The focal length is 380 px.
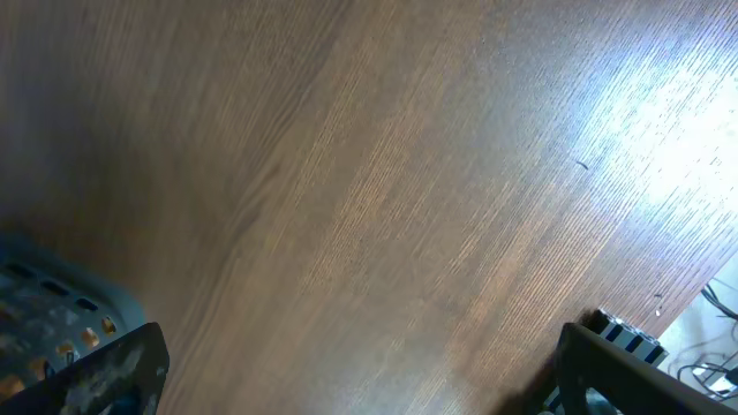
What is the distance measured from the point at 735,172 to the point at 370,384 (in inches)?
14.63

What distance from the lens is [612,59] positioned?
11.37 inches

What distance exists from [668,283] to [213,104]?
0.434m

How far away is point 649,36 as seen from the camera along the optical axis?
0.282 metres

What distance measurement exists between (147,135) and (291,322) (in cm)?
23.0

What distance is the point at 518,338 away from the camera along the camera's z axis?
35.5 cm

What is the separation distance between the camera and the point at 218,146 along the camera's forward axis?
34.7 cm

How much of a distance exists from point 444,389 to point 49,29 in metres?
0.511

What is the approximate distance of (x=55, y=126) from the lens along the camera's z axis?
1.192 ft

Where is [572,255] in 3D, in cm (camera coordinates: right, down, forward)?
(18.3, 4.4, 33.0)

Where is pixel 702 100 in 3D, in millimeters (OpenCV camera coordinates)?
(262, -82, 288)

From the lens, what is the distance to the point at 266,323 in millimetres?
386

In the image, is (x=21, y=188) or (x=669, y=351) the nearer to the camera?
(x=669, y=351)

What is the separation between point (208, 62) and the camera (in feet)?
1.081

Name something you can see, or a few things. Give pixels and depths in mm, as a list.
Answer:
- container [52, 293]: 341 mm

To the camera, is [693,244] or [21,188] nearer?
[693,244]

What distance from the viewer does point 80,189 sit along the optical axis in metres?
0.377

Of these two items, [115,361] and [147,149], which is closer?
[115,361]
